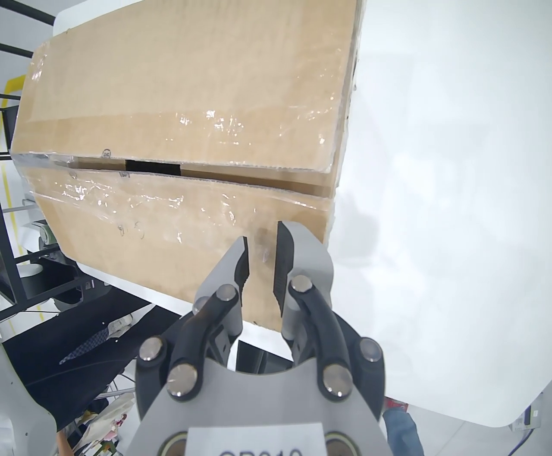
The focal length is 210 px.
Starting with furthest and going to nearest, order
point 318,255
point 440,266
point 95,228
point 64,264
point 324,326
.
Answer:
point 64,264 > point 440,266 > point 95,228 > point 318,255 > point 324,326

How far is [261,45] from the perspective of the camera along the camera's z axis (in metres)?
0.107

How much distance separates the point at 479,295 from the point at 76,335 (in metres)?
1.012

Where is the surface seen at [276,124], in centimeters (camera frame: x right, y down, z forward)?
(0.4, -5.6, 11.0)

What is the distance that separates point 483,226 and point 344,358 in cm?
29.6

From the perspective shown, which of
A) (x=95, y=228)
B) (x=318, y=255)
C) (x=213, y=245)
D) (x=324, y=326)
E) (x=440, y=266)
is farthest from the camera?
(x=440, y=266)

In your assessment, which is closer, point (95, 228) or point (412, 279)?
point (95, 228)

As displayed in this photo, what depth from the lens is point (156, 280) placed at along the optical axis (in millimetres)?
202

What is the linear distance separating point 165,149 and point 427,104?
0.910 feet

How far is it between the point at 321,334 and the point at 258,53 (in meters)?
0.138

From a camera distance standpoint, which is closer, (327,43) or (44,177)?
(327,43)

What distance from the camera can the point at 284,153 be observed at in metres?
0.111

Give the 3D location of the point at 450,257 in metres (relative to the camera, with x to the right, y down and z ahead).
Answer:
(0.233, 0.037, 0.252)

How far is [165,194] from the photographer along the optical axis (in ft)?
0.514

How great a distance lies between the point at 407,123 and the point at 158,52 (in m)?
0.257

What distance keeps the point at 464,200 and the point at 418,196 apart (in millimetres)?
50

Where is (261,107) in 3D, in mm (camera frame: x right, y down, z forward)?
(-4, -66, 111)

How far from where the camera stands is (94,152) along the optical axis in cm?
15.0

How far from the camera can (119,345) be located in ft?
2.314

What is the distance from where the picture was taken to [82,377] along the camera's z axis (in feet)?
1.873

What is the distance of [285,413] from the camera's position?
5.0 centimetres

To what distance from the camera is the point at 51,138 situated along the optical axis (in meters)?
0.169

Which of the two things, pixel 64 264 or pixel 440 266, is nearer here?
pixel 440 266
